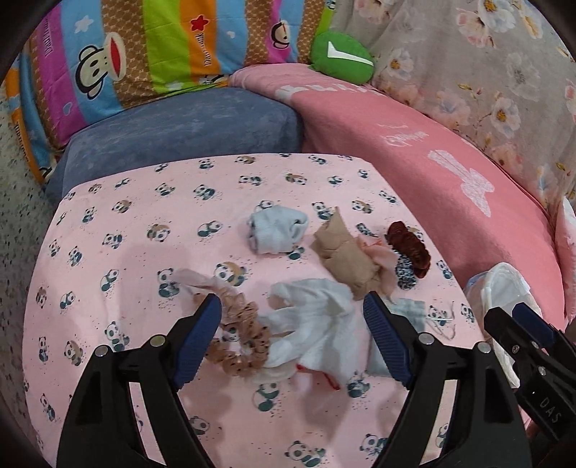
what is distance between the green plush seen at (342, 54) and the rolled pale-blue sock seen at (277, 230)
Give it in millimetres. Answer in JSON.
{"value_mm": 1102}
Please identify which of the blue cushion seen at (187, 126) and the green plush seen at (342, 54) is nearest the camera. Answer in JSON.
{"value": "blue cushion"}
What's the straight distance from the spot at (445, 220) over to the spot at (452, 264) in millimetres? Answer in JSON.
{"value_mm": 106}
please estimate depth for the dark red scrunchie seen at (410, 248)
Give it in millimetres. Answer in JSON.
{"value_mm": 241}
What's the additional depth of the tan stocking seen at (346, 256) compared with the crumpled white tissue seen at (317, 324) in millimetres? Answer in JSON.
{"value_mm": 73}
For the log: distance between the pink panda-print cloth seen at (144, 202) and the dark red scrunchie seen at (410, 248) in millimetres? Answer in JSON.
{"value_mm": 372}
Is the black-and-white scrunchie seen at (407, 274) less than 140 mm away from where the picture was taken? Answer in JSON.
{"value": false}
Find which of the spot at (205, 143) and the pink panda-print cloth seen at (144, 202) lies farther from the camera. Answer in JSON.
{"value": "spot at (205, 143)"}
